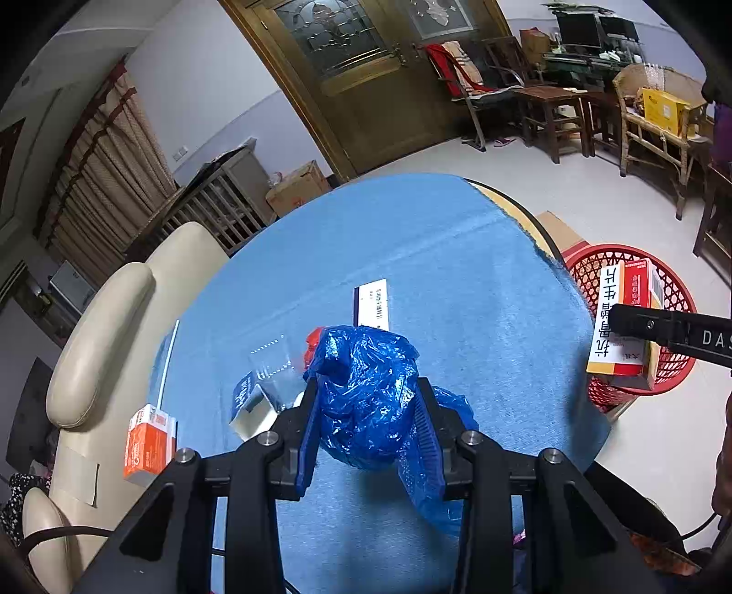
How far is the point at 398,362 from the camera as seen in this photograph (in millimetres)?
114

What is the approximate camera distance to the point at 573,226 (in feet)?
3.370

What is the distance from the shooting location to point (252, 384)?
0.889 feet

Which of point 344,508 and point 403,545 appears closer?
point 403,545

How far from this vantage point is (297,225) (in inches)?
27.08

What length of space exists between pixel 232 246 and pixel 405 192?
2054 millimetres

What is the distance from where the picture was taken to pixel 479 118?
78.73 inches

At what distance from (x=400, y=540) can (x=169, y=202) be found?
254.1cm

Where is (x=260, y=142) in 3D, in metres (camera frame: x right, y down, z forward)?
(-0.976, -1.574, 2.122)

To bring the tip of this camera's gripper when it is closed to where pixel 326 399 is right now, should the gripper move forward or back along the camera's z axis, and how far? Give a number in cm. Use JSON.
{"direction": "back", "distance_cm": 2.5}

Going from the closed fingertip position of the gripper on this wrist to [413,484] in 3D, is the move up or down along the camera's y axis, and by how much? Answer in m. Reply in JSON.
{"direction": "down", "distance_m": 0.035}

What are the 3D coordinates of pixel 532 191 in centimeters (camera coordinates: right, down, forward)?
(96.5, -70.0, 130.5)

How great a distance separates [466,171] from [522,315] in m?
1.869

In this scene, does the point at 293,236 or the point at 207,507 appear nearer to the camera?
the point at 207,507

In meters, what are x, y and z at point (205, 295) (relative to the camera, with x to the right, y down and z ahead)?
(-0.452, -0.048, 0.699)

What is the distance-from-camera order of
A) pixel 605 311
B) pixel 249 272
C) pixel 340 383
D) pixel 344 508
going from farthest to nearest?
pixel 249 272 → pixel 344 508 → pixel 605 311 → pixel 340 383

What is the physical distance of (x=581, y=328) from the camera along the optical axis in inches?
8.50

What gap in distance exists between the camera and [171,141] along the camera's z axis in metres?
1.886

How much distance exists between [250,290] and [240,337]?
135 millimetres

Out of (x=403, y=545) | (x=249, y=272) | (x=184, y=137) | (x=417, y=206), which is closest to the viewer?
(x=403, y=545)

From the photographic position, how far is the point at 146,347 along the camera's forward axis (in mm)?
587

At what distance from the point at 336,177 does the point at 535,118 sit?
1866 mm

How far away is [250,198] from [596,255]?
7.190 ft

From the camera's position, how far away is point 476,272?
1.062ft

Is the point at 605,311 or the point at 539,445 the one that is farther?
the point at 539,445

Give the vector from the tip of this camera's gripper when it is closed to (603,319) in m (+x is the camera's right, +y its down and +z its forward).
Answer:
(0.174, -0.029, 0.020)

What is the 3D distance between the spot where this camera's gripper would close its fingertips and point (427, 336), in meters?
0.183
